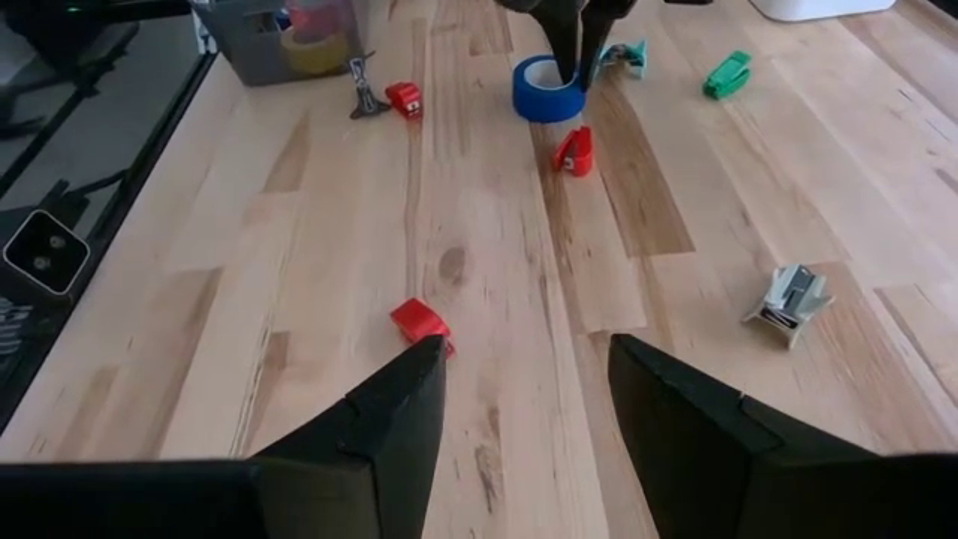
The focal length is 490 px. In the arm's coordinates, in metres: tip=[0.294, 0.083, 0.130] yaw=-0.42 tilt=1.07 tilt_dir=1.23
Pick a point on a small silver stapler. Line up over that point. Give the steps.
Small silver stapler: pixel (791, 297)
Going straight down, the gripper lands at: (552, 516)
Error right in the picture ≈ 0.132 m
Error up in the picture ≈ 0.097 m
Picture right, in the arm's axes = (cos(yaw), sin(yaw)) = (cos(-0.42), sin(-0.42)) = (0.913, -0.408)
Picture up, in the arm's axes = (-sin(yaw), cos(yaw)) = (0.408, 0.913)
Move = error right · picture right + error up · picture up = 0.132 · (0.913, -0.408) + 0.097 · (0.408, 0.913) = (0.160, 0.035) m
Goal = tip + move = (0.294, 0.083) + (0.160, 0.035) = (0.454, 0.118) m
Distance to move = √(0.160² + 0.035²) = 0.164 m
Lined up to begin with (within 0.02 m)? 0.164 ≥ 0.02, so no
